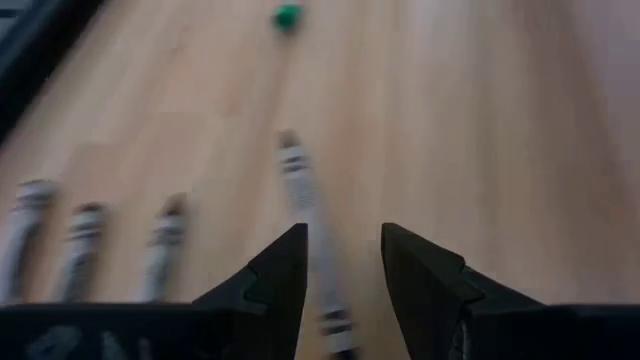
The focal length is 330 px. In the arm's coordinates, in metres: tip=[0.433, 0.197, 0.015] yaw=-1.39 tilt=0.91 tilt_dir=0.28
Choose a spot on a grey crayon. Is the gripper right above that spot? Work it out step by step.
Grey crayon: at (172, 220)
Spot straight below the gripper: (353, 249)
Offset right in the picture: about -0.071 m
Offset up in the picture: about 0.013 m
Picture right, in the arm's axes = (cos(yaw), sin(yaw)) = (cos(-1.39), sin(-1.39)) = (0.180, -0.984)
Picture up, in the arm's axes = (-sin(yaw), cos(yaw)) = (0.984, 0.180)
Move = offset right * picture right + offset up * picture up = -0.071 * (0.180, -0.984) + 0.013 * (0.984, 0.180) = (0.000, 0.072) m
Goal = tip + move = (0.433, 0.197) + (0.000, 0.072) = (0.433, 0.269) m
Length of the move = sqrt(0.000^2 + 0.072^2) = 0.072 m
Lined up (within 0.02 m)? 0.072 >= 0.02, so no
